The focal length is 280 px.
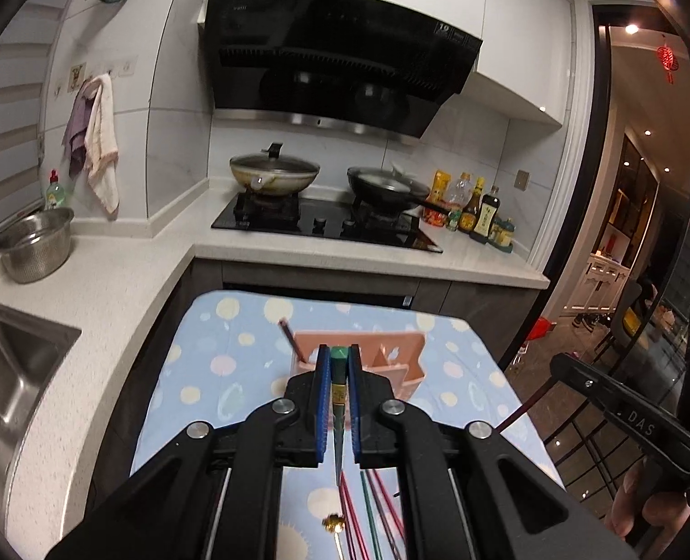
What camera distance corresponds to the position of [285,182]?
2.731 ft

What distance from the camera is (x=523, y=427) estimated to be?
417 millimetres

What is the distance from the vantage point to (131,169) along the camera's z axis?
20.91 inches

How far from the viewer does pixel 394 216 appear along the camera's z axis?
1.051 meters

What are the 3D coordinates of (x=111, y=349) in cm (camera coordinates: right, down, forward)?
(-36.6, 11.0, 31.5)

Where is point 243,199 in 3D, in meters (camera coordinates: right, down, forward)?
(-0.342, -0.270, 0.871)

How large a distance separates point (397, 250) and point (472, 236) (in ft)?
1.763

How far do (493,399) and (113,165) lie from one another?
3.508ft

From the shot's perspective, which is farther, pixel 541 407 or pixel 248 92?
pixel 541 407

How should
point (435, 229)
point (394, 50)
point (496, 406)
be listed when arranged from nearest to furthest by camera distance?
point (496, 406) → point (394, 50) → point (435, 229)

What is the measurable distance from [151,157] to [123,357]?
1.745ft

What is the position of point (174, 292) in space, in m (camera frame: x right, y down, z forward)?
(-0.391, 0.030, 0.558)

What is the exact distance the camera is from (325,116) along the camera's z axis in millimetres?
1007

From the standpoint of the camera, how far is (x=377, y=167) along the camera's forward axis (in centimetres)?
122.3

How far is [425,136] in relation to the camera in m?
1.173

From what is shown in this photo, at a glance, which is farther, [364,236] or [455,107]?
[455,107]

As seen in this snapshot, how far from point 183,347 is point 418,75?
3.353 ft

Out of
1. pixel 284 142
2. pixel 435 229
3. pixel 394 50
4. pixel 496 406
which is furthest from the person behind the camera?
pixel 435 229

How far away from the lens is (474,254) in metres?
1.016

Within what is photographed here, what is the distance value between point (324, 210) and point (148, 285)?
736 millimetres

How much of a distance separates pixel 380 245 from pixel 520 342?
0.939 metres

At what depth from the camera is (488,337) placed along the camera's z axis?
3.576 feet

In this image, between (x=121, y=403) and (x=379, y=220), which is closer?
(x=121, y=403)
